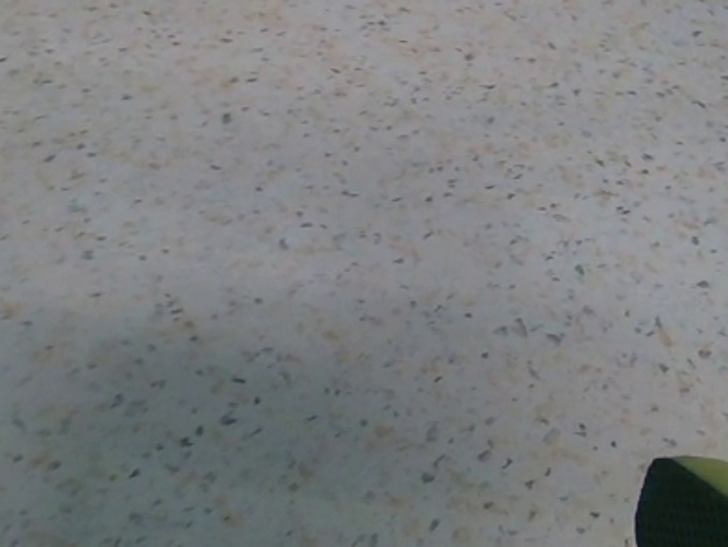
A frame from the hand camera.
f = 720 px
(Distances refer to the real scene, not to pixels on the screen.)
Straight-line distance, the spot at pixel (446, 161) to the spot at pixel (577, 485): 0.109 m.
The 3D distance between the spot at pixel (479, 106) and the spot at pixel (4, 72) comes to 0.178 m.
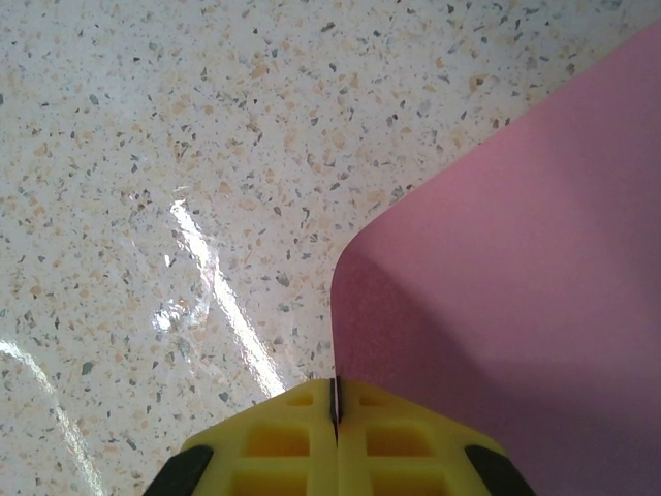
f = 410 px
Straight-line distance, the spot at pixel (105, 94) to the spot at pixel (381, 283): 0.112 m.
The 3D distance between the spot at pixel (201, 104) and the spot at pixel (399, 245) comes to 0.077 m.
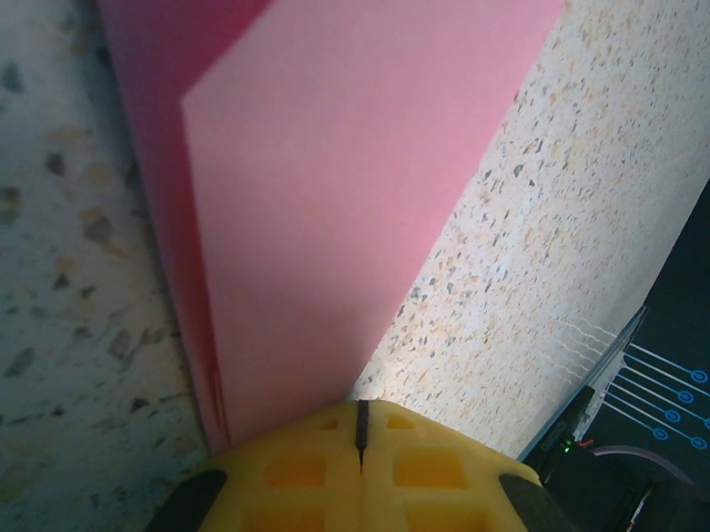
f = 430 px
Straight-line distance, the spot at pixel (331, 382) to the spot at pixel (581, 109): 0.099 m.
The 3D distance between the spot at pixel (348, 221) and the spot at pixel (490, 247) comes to 0.061 m.
